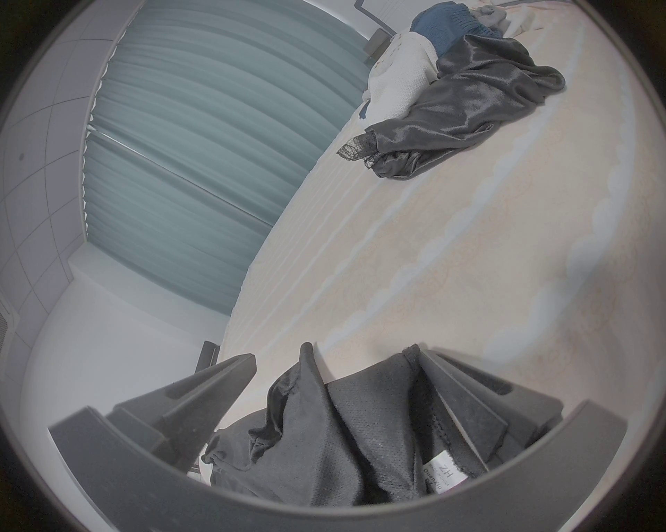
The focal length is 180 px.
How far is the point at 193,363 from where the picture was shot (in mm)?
1708

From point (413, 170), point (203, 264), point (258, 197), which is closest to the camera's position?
point (413, 170)

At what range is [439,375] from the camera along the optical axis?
0.070m

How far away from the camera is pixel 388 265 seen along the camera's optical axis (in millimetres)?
154

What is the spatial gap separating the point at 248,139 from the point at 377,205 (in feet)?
4.948

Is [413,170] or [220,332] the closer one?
[413,170]

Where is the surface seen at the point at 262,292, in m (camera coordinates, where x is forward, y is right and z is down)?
(0.559, -0.228, 0.083)

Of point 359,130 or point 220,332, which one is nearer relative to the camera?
point 359,130

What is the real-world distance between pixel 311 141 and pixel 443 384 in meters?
1.565

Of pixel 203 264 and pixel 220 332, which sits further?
pixel 220 332

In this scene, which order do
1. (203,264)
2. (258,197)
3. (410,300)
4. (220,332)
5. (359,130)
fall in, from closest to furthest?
1. (410,300)
2. (359,130)
3. (258,197)
4. (203,264)
5. (220,332)

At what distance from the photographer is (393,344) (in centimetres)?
11.4

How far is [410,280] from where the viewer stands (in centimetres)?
12.8

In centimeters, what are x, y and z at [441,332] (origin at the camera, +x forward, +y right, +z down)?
(9.2, 6.4, 3.8)

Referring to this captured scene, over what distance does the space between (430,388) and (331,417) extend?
0.235 feet

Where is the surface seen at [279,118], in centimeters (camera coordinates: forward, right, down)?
(109.5, -40.1, -112.1)

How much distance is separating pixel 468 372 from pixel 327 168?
0.696 m

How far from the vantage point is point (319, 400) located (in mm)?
123

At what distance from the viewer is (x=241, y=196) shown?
4.683 ft

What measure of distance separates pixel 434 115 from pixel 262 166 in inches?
59.37

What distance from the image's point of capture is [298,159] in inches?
51.13

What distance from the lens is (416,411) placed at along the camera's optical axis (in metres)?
0.076

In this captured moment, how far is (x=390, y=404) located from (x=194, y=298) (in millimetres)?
2769
